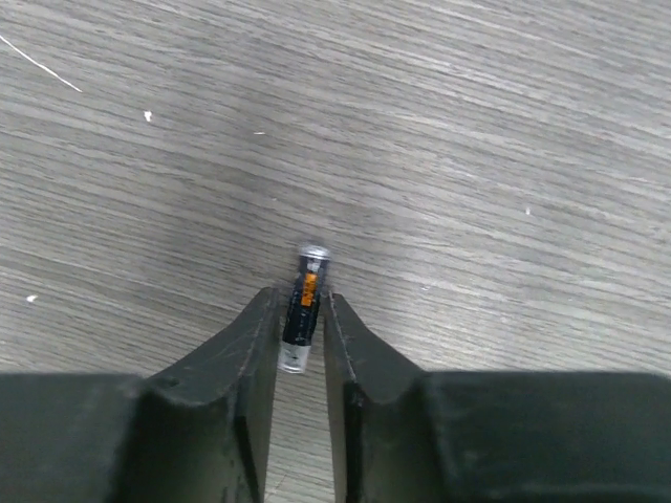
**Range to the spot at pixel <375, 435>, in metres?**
0.060

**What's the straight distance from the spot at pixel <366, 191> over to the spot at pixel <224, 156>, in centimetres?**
4.8

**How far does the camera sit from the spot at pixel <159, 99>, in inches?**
5.7

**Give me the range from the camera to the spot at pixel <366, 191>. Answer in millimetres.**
151

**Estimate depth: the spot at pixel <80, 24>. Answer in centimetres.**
14.0

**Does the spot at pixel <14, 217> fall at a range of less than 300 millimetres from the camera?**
yes

